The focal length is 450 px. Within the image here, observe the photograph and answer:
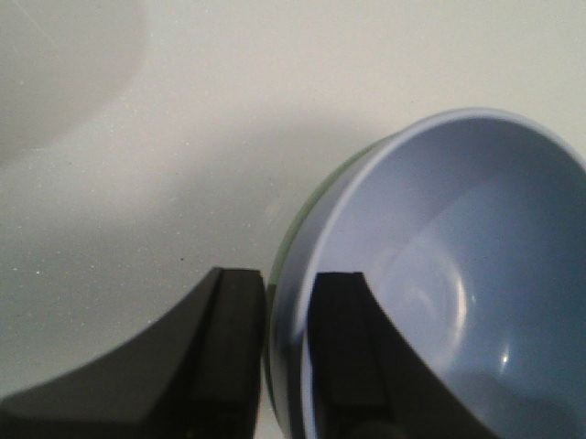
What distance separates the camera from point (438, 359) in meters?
0.182

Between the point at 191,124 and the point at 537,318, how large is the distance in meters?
0.161

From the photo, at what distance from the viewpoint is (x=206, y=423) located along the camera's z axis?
72 millimetres

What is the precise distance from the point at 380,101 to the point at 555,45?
0.096 meters

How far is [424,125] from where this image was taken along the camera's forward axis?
0.457ft

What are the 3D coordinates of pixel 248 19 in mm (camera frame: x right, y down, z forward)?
(-20, -80, 202)

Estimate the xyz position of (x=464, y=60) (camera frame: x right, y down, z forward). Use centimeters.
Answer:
(8.2, -6.6, 21.7)

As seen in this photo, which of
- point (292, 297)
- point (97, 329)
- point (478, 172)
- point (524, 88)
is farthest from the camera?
point (524, 88)

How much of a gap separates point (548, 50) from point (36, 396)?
24.9 cm

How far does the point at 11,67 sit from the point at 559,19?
254 mm

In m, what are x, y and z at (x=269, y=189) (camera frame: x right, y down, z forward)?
(-0.011, -0.004, 0.198)

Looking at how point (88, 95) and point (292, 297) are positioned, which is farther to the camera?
point (88, 95)

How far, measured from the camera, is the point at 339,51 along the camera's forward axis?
0.207 m

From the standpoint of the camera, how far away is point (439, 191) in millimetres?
171

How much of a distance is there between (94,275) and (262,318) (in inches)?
4.64

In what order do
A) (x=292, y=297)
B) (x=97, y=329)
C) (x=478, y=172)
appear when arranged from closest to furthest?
(x=292, y=297) < (x=478, y=172) < (x=97, y=329)

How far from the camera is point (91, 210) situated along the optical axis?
0.188 metres

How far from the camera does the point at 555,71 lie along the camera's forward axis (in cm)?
22.4

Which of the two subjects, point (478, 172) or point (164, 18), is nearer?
point (478, 172)

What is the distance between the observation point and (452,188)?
0.560 feet

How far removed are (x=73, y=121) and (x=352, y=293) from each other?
145 millimetres

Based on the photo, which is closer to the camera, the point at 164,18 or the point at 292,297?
the point at 292,297

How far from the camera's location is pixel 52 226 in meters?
0.186
